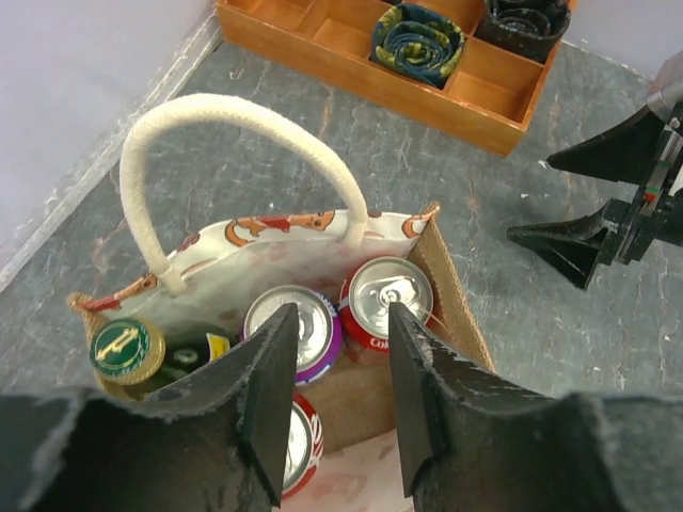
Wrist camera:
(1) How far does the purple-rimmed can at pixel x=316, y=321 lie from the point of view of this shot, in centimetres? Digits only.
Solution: 25.8
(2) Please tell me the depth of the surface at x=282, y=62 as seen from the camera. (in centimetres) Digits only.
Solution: 46.6
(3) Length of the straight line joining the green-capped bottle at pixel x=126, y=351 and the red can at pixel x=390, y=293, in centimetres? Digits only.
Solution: 15.2
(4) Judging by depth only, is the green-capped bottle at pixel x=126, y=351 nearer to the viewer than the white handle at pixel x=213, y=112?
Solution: No
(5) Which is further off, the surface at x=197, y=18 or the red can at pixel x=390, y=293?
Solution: surface at x=197, y=18
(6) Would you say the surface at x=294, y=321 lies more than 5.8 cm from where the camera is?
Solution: Yes
